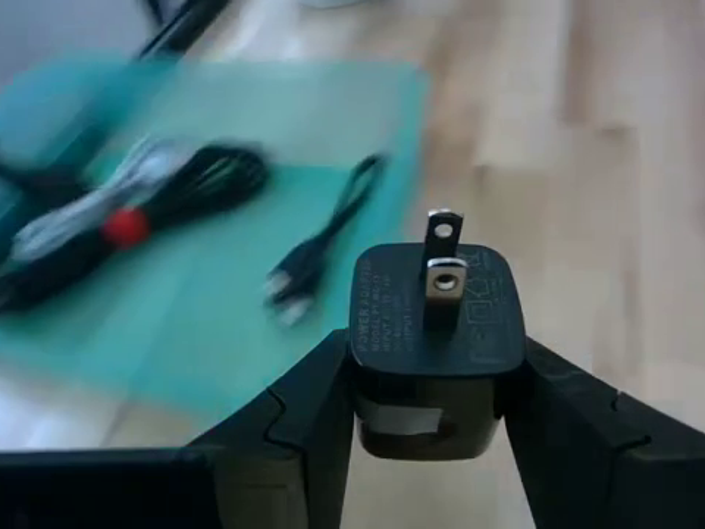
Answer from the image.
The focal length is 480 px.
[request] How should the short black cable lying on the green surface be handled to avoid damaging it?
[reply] Hold it by its connector ends and avoid bending it sharply.
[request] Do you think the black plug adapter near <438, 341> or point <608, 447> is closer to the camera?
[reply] point <608, 447>
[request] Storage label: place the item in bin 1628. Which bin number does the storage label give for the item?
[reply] The label says the item goes in bin 1628.
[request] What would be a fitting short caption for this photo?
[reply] Gripper holding a black power adapter
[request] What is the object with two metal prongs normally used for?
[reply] Drawing power from a wall outlet
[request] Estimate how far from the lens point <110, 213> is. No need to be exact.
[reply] around 0.32 m
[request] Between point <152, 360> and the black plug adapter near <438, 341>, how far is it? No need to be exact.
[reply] around 0.23 m
